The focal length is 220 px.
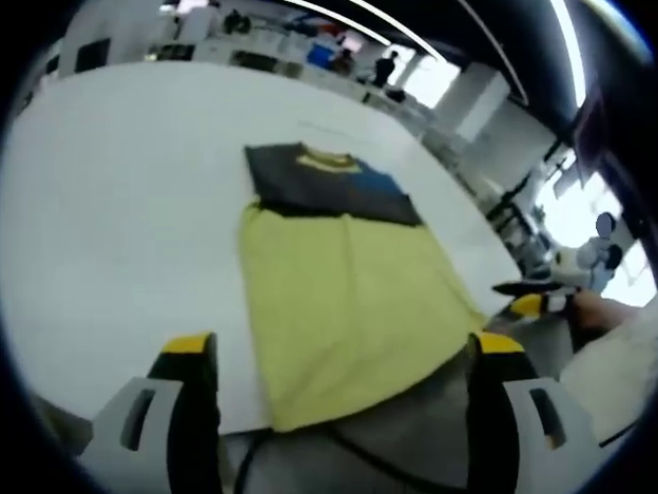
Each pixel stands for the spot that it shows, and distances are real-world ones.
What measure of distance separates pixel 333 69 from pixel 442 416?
2.76m

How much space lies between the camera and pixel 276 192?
0.942 ft

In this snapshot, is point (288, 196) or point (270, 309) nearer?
point (270, 309)

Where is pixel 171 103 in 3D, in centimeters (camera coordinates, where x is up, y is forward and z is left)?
(32.1, 33.8, 36.9)

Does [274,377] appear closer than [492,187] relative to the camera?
Yes

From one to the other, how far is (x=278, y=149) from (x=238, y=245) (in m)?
0.23

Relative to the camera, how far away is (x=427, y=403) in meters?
0.19

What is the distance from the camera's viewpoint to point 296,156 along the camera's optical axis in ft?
1.24

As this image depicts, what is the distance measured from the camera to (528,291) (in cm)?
27.2

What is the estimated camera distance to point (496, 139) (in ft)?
11.71

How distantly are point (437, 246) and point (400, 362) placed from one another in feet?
0.86

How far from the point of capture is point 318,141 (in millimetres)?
474

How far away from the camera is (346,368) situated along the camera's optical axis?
0.619 feet

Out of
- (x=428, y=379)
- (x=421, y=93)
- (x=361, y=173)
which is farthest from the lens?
(x=421, y=93)

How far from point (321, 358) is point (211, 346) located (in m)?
0.12

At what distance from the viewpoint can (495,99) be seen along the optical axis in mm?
2743

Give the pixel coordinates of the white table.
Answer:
(121,207)

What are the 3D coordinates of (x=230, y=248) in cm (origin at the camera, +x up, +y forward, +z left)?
(-0.2, 22.0, 10.4)
